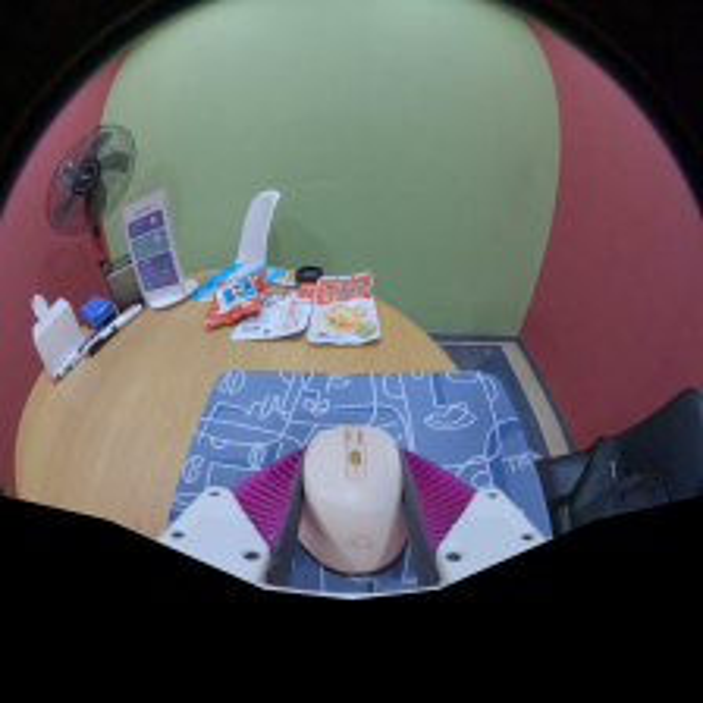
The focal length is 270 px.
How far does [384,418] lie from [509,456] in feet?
0.394

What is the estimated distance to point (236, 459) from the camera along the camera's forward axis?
0.200 m

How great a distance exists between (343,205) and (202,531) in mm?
1155

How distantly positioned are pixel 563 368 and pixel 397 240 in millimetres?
1001

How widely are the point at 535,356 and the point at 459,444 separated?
1.404 metres

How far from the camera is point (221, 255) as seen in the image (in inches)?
44.60

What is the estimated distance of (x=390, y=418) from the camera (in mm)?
235

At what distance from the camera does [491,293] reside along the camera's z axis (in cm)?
127.8

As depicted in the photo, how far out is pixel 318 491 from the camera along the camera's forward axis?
0.399 feet

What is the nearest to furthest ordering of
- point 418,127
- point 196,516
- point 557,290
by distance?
point 196,516 < point 418,127 < point 557,290

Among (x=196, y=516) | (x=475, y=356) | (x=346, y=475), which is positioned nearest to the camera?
(x=196, y=516)

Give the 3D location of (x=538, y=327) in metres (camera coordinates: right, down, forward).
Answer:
(1.008, -0.123, 1.235)

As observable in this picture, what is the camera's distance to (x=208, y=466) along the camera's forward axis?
0.192m

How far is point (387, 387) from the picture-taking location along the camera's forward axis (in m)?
0.264

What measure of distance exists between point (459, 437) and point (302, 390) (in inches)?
5.97

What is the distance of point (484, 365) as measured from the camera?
1349 mm

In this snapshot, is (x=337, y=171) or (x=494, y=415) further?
(x=337, y=171)

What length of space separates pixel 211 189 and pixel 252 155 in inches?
9.37

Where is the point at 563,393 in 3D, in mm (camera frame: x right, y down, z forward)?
(1016, 208, 1013)

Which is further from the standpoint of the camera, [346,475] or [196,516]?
[346,475]

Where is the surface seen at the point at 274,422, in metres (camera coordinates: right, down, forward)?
(-0.068, 0.063, 0.231)

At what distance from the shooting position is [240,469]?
19.4cm

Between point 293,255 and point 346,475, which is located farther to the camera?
point 293,255
